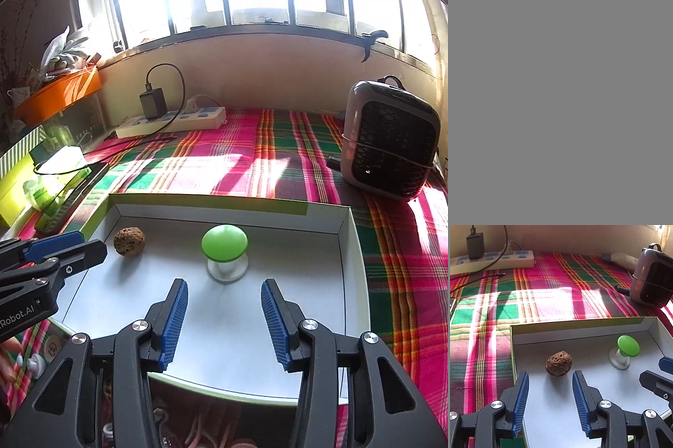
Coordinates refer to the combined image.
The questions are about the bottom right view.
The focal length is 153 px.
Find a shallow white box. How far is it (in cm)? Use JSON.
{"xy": [653, 326], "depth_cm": 23.1}
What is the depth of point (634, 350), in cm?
17.0
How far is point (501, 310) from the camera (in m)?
0.237
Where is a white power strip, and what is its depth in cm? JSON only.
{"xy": [486, 263], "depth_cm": 32.4}
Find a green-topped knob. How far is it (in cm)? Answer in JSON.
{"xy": [627, 346], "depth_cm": 17.3}
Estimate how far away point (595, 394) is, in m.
0.090
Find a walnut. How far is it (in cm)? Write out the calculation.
Position in the image: (558, 363)
Edges: (549, 373), (569, 354)
Size in the image = √((569 − 549)² + (373 − 354)²) = 28 px
Actual size ≈ 2.9 cm
Depth = focal length × actual size / size in the image = 153 × 2.9 / 28 = 15.8 cm
